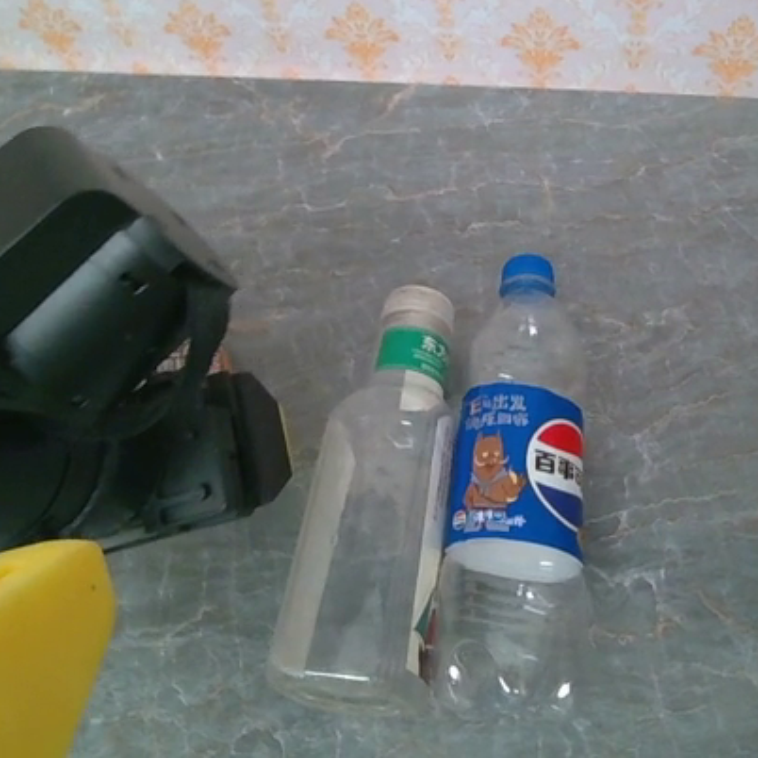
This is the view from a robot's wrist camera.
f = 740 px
Q: Do you know how wide the blue Pepsi label is?
a: 3.4 centimetres
b: 1.1 centimetres
c: 5.9 centimetres
d: 2.0 centimetres
A: c
Q: Could you estimate how far the blue Pepsi label is from the camera?
a: 33.1 centimetres
b: 6.0 centimetres
c: 10.7 centimetres
d: 18.8 centimetres
A: a
